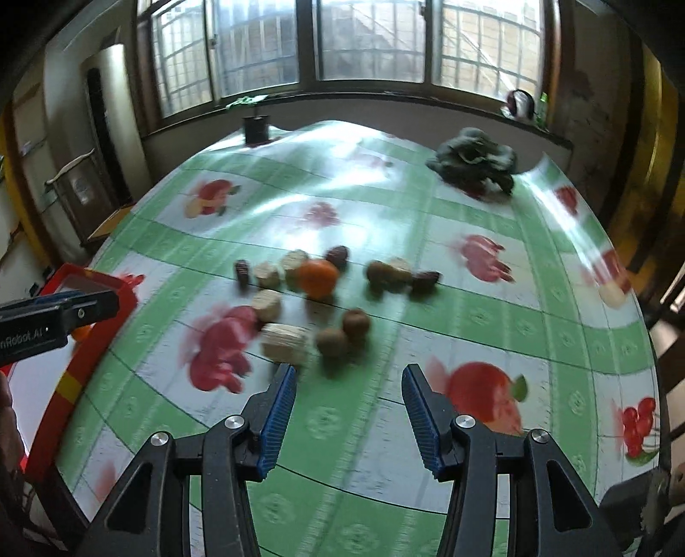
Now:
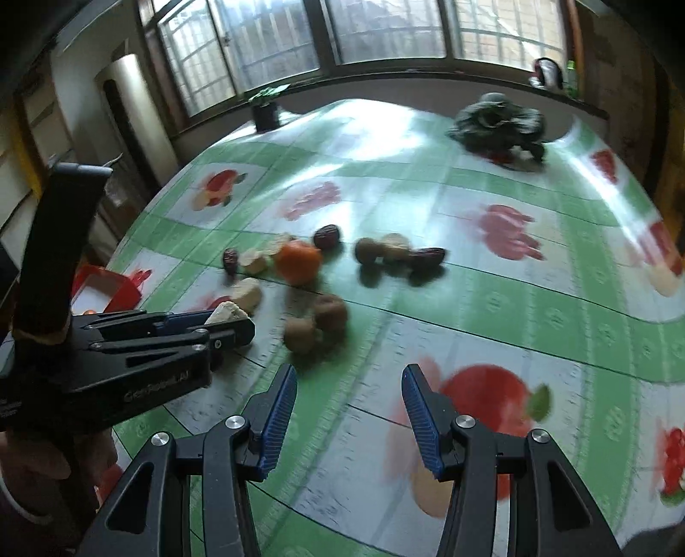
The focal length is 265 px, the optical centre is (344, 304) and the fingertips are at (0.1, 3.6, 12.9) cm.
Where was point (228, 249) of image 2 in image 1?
[240, 260]
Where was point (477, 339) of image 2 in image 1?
[469, 343]
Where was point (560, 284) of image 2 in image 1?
[528, 301]
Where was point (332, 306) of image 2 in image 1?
[360, 318]
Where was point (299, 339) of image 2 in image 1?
[332, 346]
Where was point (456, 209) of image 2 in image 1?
[441, 237]
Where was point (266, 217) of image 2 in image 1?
[268, 232]
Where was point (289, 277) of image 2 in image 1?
[308, 291]
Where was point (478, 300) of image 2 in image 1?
[467, 314]
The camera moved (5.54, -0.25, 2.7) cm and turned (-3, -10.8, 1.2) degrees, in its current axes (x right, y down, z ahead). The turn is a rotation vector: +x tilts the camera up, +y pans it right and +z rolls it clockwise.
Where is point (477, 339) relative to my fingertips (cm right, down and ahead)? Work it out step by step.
Same point in image 1: (469, 343)
Lens distortion: significant, but it mostly cancels in the depth
With the camera's turn undone = (469, 343) rotated by (3, 10.8, -1.2) degrees = (537, 329)
Parallax in x = 537 − 477 = 60 px
Pixels from centre = 537 − 344 = 193 px
Depth = (focal length × move right − pixels from centre × move ahead) / parallax = (265 × 5.54 − 193 × 2.7) / 60 = (1468.1 − 521.1) / 60 = 947 / 60 = 15.8 cm
Right of the camera ≈ 8.7 cm
Down from the camera ≈ 2.3 cm
From the fingertips = (right, down, depth) − fingertips = (8.7, 2.3, 15.8) − (0.1, 3.6, 12.9) = (8.6, -1.3, 2.9) cm
Between the fingers? no
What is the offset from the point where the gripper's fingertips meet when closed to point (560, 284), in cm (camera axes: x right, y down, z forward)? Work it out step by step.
Same point in image 1: (528, 301)
Lens distortion: too large to triangulate
Depth by eye ≈ 16.1 cm
Right of the camera ≈ 17.5 cm
Down from the camera ≈ -1.7 cm
From the fingertips = (right, down, depth) − fingertips = (17.5, -1.7, 16.1) − (0.1, 3.6, 12.9) = (17.4, -5.3, 3.2) cm
Between the fingers? no
